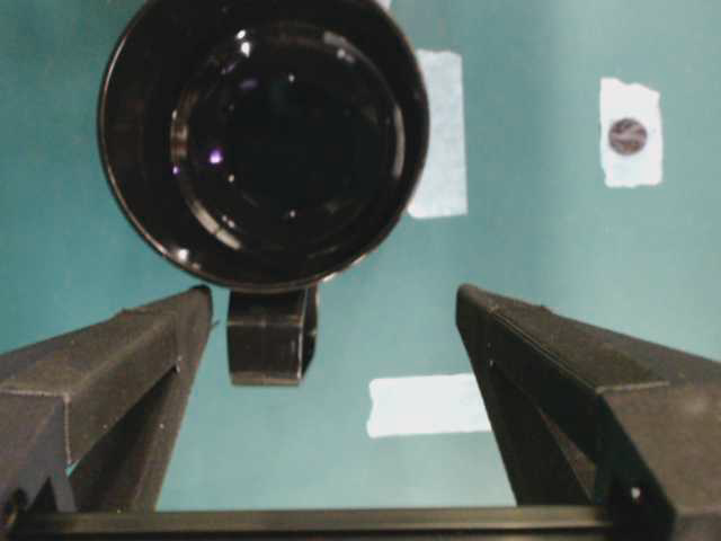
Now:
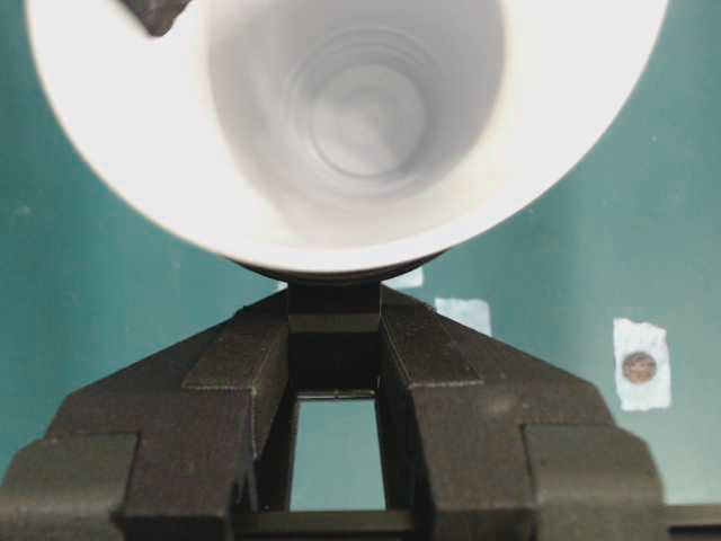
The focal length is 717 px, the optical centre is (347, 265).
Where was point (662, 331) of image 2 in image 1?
[656, 95]
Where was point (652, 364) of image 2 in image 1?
[643, 133]
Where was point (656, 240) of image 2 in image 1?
out of view
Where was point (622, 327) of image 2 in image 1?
[610, 88]
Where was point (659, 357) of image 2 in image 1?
[651, 125]
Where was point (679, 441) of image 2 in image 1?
[670, 224]
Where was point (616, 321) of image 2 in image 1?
[604, 82]
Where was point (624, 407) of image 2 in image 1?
[609, 183]
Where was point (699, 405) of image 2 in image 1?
[693, 182]
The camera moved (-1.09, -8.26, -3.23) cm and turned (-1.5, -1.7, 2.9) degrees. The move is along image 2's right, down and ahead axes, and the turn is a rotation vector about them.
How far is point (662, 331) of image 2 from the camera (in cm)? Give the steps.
Match in image 1: (656, 95)
Lens distortion: small
Corrected for the turn = (656, 95) rotated by (1.5, 1.7, -2.9) degrees = (674, 56)
Disparity in y = 56 - 331 = -275 px
Pixels from centre = 56 - 265 = -209 px
Depth = (focal length × move down - pixels from centre × move ahead) / disparity = (717 × (-8.26) - (-209) × (-3.23)) / (-275) = (-5922.42 - 675.07) / (-275) = -6597.49 / (-275) = 24.0 cm
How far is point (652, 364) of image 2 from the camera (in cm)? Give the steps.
Match in image 1: (643, 133)
Lens distortion: small
Corrected for the turn = (643, 133) rotated by (1.5, 1.7, -2.9) degrees = (662, 96)
Disparity in y = 96 - 364 = -268 px
Pixels from centre = 96 - 265 = -169 px
Depth = (focal length × move down - pixels from centre × move ahead) / disparity = (717 × (-8.26) - (-169) × (-3.23)) / (-268) = (-5922.42 - 545.87) / (-268) = -6468.29 / (-268) = 24.1 cm
